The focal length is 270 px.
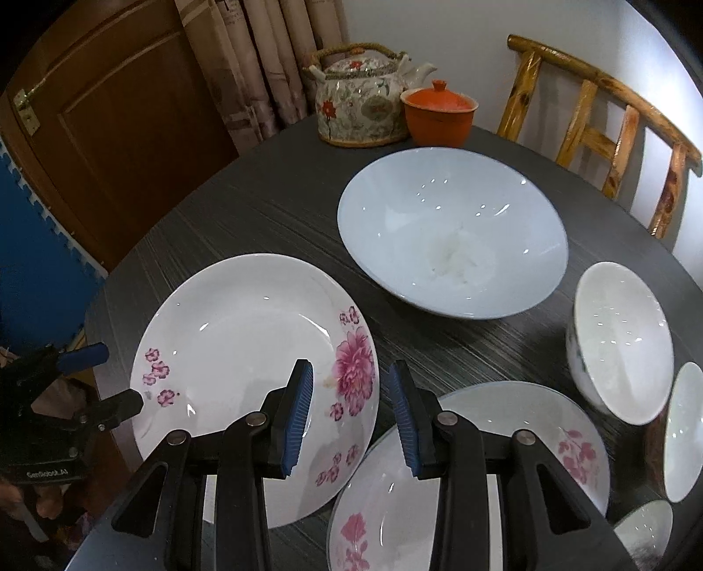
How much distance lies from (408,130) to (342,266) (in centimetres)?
22.1

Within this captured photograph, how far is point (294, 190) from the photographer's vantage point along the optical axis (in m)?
0.275

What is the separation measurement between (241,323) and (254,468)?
148 millimetres

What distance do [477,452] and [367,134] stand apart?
1.078 ft

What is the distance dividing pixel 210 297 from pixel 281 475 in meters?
0.168

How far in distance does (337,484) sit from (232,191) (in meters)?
0.325

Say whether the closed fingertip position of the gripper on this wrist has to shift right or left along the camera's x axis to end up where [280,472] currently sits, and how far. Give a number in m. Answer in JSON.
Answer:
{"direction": "left", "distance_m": 0.020}

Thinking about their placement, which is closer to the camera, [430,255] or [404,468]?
[404,468]

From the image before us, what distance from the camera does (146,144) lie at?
53.5 cm

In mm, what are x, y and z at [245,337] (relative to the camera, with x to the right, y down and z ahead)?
(-77, 29, 187)

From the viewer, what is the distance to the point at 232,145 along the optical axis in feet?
2.403

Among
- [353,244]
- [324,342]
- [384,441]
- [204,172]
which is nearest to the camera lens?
[384,441]

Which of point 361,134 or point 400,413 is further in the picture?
point 361,134

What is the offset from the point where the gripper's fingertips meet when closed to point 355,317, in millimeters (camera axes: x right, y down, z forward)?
(2, -24, 28)

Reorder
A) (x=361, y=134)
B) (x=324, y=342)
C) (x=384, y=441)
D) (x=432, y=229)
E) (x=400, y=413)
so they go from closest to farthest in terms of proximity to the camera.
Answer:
1. (x=400, y=413)
2. (x=384, y=441)
3. (x=324, y=342)
4. (x=432, y=229)
5. (x=361, y=134)

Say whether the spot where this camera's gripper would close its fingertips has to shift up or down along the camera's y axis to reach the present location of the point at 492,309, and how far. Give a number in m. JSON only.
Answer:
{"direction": "up", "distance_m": 0.030}

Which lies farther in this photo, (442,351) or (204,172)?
(204,172)

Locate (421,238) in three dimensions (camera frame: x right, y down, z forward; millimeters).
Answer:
(54, -45, 198)

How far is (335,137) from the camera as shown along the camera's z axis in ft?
0.985

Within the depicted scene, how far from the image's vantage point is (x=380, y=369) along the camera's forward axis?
16.9 centimetres

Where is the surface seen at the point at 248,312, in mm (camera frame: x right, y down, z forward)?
(-77, 11, 194)

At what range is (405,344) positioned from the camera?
175 mm

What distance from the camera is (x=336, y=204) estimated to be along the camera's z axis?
25.4 cm

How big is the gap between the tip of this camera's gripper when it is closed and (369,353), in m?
0.018

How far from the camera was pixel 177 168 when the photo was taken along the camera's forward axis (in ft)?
2.172

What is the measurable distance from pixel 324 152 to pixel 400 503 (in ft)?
1.185

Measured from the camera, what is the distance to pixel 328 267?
8.48 inches
